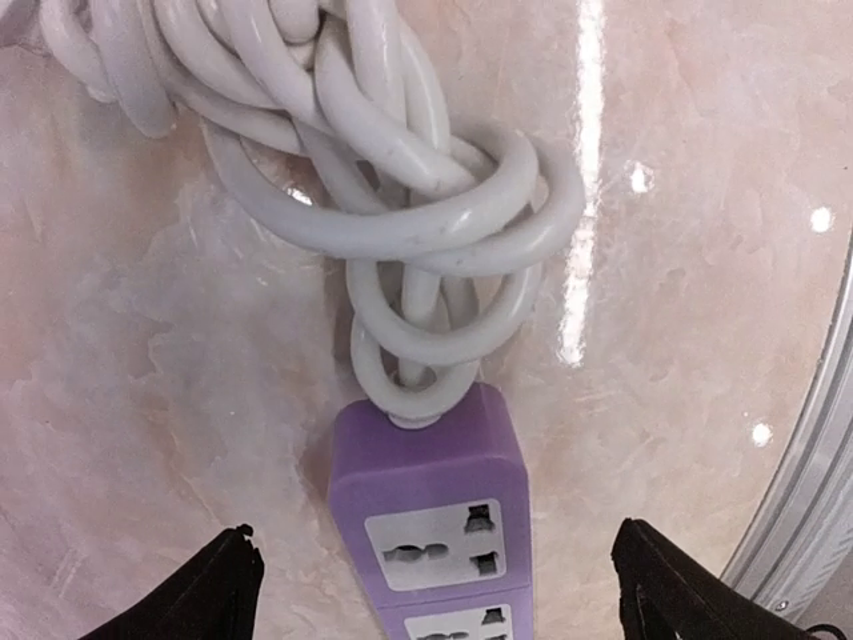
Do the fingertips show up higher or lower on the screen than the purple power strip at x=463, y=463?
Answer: lower
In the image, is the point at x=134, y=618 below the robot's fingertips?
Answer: yes
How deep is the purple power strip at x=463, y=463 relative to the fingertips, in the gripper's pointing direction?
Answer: approximately 0.6 in
